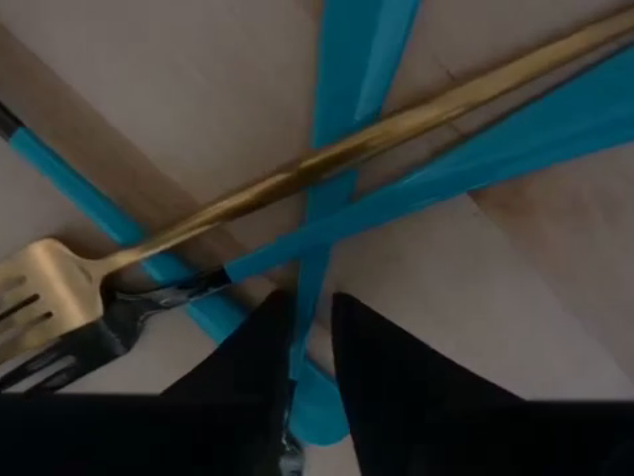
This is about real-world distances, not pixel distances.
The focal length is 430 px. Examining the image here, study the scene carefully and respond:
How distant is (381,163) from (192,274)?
0.149 ft

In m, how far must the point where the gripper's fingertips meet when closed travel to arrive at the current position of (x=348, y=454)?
0.037

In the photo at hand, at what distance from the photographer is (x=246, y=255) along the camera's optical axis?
9.0 cm

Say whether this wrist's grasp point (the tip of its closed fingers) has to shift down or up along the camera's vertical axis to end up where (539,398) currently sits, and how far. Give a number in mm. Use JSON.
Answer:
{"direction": "down", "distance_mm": 19}

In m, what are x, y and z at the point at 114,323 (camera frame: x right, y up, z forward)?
(-0.046, -0.019, 0.092)

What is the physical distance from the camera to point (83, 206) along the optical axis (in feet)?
0.270

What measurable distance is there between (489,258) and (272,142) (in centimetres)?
5.2

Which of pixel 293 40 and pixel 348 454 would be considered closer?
pixel 293 40

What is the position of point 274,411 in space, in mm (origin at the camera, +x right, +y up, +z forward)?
(-7, -26, 64)

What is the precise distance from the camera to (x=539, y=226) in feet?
0.306

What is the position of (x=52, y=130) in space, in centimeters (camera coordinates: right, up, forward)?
(-5.2, 2.1, 7.9)

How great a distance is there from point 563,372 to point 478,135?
63 mm

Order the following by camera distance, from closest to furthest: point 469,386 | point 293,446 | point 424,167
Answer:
1. point 469,386
2. point 424,167
3. point 293,446

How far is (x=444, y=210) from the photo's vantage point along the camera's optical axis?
0.294 ft

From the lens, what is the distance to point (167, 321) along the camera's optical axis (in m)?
0.094

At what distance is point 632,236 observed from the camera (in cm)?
9.5

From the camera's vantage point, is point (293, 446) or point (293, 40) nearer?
point (293, 40)

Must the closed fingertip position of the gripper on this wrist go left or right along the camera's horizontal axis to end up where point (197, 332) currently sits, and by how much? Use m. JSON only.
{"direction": "left", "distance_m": 0.028}

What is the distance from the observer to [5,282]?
89 mm

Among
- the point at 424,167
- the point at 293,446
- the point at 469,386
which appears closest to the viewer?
the point at 469,386

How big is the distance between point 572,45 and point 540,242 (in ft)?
0.125

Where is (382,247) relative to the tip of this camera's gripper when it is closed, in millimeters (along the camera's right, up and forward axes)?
(13, 18, -19)

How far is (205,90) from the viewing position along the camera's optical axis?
0.257 ft

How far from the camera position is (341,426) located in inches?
4.20

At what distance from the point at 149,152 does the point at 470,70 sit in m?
0.062
